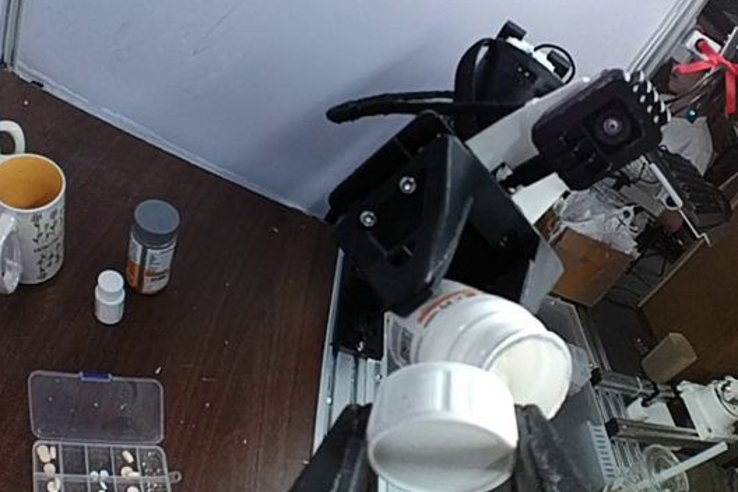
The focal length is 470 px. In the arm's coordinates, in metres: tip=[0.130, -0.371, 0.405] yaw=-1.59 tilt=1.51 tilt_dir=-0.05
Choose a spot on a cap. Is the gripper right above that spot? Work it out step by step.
Cap: at (442, 417)
Going straight down, the gripper lands at: (441, 428)
Gap right in the image ≈ -0.011 m
Gap up in the image ≈ -0.011 m, after correcting for the viewing angle (in raw pixels, the point is above the landing spot)
Image right, in the arm's axes = (cos(yaw), sin(yaw)) = (cos(-1.59), sin(-1.59)) = (-0.019, -1.000)
Image up, in the arm's axes = (-sin(yaw), cos(yaw)) = (1.000, -0.019)
Move = gap right × image right + gap up × image up = -0.011 × (-0.019, -1.000) + (-0.011) × (1.000, -0.019) = (-0.011, 0.011) m
Target = tip + move = (0.130, -0.371) + (-0.011, 0.011) = (0.119, -0.360) m
Distance to move = √((-0.011)² + 0.011²) = 0.016 m
Lined up (within 0.02 m)? 0.016 < 0.02, so yes
